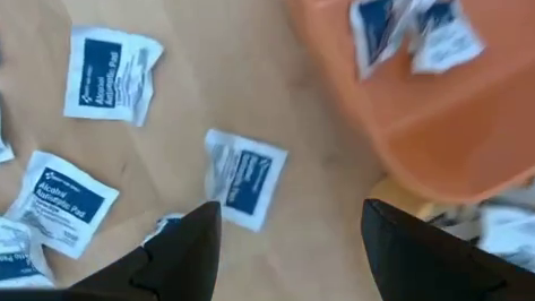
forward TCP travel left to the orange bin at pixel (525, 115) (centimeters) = 7.2
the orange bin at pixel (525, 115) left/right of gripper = right
